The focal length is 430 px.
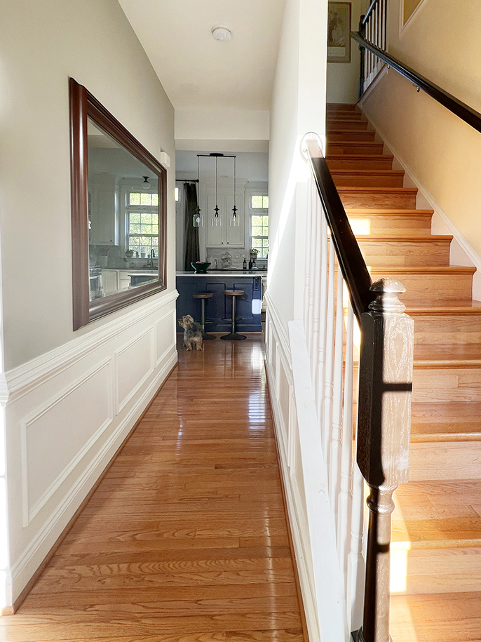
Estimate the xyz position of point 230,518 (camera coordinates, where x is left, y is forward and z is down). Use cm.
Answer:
(4, 218, 93)

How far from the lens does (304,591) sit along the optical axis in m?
1.59

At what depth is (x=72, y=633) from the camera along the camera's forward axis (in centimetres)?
161

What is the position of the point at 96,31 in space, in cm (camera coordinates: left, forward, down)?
(78, 221, -157)

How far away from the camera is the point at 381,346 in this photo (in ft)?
2.64

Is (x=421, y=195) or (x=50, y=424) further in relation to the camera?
(x=421, y=195)

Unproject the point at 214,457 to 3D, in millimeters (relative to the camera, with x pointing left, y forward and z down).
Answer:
(152, 2793, 833)

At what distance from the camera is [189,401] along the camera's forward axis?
379cm

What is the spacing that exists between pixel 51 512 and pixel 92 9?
245cm

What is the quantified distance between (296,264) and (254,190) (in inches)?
298

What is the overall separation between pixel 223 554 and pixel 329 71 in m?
6.03

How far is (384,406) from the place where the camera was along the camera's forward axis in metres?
0.81

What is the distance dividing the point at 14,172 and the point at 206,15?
2.01 metres

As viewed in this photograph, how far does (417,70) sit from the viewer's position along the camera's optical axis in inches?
115

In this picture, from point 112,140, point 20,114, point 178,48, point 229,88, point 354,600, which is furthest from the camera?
point 229,88

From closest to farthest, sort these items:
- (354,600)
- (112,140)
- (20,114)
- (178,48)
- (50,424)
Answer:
(354,600), (20,114), (50,424), (112,140), (178,48)

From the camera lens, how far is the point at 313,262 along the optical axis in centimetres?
157

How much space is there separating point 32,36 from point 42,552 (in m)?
2.05

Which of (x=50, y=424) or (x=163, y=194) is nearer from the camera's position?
(x=50, y=424)

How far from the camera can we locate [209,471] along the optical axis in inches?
104

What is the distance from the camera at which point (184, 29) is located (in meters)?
2.89

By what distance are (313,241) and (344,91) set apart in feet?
17.2

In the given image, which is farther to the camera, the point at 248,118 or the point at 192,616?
the point at 248,118
